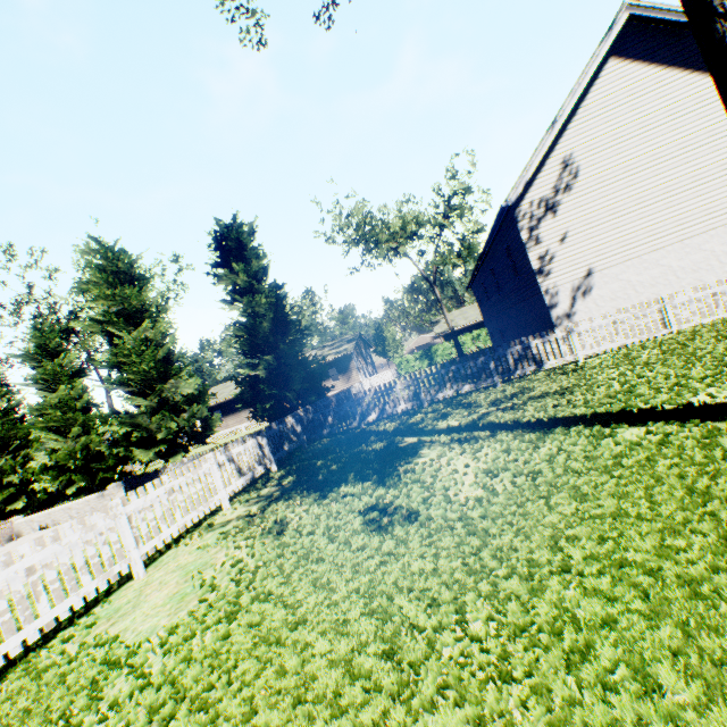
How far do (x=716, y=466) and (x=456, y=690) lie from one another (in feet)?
11.2

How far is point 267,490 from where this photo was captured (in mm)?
9539

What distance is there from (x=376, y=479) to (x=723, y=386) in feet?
18.6

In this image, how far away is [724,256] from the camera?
11938 mm

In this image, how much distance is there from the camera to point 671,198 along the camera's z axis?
39.9ft

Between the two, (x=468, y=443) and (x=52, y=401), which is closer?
(x=468, y=443)

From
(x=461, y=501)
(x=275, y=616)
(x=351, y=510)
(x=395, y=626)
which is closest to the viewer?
(x=395, y=626)

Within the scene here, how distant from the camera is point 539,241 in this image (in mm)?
13102

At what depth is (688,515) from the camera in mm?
3031

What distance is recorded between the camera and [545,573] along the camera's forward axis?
299 cm

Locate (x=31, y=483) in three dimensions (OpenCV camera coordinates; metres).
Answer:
(-20.04, 7.23, 21.92)

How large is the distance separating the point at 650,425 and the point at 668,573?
318cm

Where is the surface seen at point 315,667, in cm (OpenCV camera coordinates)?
(-37, 236, 282)

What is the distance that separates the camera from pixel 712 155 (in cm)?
1184

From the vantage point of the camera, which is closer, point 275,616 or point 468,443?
point 275,616

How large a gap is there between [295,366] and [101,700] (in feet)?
50.6

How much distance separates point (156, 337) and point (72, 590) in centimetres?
1643

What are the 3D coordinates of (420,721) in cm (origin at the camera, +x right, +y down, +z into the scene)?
(34, 210, 213)

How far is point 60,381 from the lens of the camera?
20438 millimetres

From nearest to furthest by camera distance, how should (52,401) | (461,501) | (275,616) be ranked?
(275,616) < (461,501) < (52,401)

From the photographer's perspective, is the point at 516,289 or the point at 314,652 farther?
the point at 516,289

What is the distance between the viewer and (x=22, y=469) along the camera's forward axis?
21875 millimetres

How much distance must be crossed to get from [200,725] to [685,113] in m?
18.5
